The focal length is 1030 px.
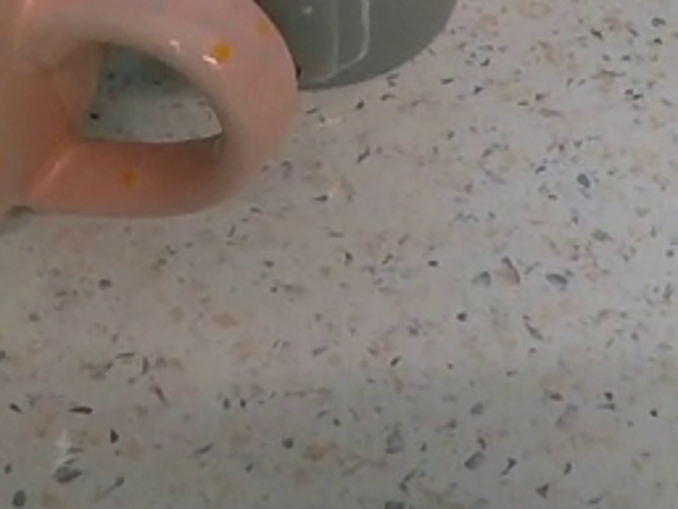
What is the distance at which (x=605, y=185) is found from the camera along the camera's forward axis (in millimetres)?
210

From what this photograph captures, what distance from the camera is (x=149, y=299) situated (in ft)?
0.635

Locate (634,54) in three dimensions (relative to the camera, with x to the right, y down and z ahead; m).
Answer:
(0.069, -0.047, 0.233)

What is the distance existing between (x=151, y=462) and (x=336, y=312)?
4.2 centimetres

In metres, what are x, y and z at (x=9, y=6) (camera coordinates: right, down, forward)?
(-0.041, -0.032, 0.134)

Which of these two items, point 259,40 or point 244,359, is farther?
point 244,359

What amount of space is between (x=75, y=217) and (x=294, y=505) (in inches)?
2.85

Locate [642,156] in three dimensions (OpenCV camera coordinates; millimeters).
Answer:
(65, -21, 215)

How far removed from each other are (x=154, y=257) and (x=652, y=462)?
9.9 centimetres

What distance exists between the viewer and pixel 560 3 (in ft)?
0.795

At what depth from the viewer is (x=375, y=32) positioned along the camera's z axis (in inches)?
8.35

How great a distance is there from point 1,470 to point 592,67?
0.484 feet

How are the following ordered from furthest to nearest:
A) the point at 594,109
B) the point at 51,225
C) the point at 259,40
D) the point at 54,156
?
the point at 594,109 → the point at 51,225 → the point at 54,156 → the point at 259,40

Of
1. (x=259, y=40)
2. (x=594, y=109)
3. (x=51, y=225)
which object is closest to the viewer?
(x=259, y=40)

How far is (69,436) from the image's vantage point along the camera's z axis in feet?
0.585

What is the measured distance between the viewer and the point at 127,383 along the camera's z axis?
0.184 m

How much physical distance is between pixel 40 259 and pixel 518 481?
0.317 feet

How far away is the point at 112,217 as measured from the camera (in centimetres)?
20.4

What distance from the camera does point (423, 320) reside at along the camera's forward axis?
0.191 m

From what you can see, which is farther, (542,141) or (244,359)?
(542,141)

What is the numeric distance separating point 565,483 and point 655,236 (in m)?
0.058

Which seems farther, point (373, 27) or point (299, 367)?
point (373, 27)

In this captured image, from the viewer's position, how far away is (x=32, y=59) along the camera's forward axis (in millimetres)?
142
